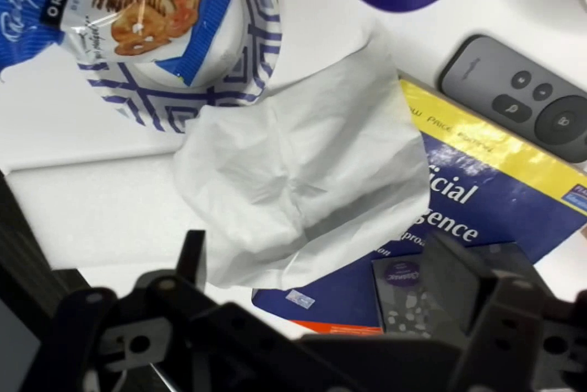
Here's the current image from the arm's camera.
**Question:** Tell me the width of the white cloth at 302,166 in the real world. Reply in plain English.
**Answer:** Something like 0.182 metres.

